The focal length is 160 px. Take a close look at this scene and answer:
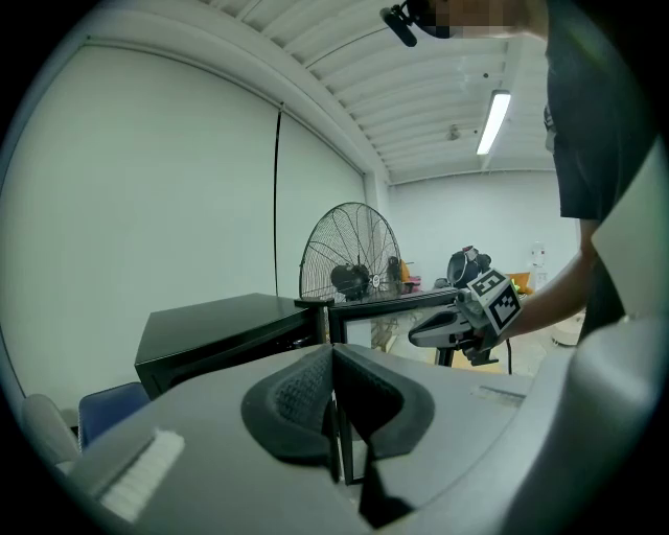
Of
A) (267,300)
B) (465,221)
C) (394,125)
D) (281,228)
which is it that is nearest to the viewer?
(267,300)

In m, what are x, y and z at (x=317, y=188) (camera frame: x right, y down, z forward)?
(-0.177, -0.783, 1.469)

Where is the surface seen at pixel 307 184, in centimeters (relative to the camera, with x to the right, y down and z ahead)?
(-25.3, -77.2, 136.0)

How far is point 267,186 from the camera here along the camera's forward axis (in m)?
1.006

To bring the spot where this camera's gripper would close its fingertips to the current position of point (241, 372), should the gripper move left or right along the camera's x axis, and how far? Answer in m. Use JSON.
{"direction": "left", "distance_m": 0.058}

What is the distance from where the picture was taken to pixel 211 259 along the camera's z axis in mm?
723

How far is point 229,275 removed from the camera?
0.809 meters

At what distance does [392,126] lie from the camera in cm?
164.9

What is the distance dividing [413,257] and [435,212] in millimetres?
1009

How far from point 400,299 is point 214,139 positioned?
1.255m

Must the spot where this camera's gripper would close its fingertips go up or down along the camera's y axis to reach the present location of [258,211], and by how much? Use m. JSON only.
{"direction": "up", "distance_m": 0.425}

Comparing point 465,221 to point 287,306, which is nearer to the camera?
point 287,306

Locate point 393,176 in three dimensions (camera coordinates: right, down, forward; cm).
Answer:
(122.4, -191.0, 292.6)

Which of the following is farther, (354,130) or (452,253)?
(452,253)

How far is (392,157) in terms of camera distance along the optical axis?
237.4cm

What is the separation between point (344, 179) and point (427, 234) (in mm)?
1979

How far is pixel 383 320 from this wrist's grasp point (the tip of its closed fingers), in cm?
30.2

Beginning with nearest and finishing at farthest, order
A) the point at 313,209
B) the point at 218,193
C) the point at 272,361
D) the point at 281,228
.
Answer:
the point at 272,361
the point at 218,193
the point at 281,228
the point at 313,209

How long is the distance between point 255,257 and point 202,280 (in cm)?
35.4

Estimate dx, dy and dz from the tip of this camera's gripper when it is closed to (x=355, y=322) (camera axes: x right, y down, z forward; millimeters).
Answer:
(42, 80, 255)

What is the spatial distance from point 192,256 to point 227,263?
19.5 cm

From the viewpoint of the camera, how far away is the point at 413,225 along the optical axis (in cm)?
292.9

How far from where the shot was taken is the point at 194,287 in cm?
64.4

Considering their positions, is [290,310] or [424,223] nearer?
[290,310]

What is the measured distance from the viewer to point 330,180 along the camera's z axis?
1.669 m

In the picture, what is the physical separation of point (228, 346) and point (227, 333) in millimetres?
23

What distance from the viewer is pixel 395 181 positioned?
292.0 cm
